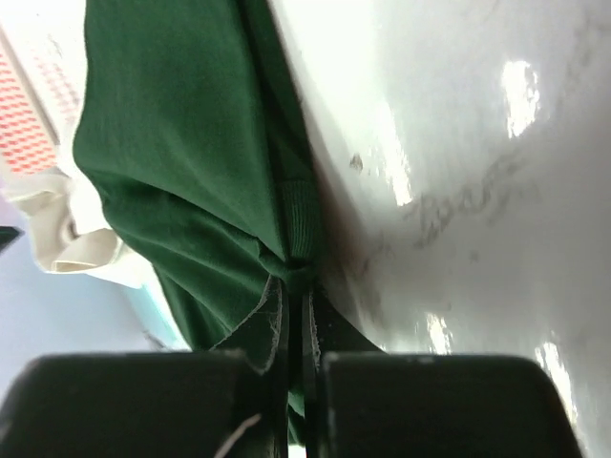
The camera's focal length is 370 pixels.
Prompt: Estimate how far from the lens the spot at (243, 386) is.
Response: about 38 mm

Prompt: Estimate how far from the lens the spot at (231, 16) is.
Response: about 116 mm

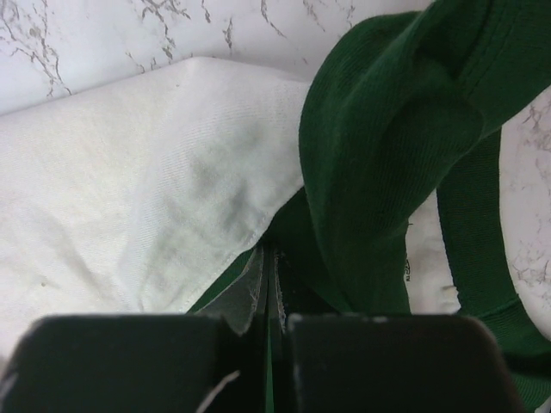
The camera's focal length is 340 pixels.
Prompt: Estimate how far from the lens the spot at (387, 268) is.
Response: about 137 mm

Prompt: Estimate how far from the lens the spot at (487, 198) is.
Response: about 137 mm

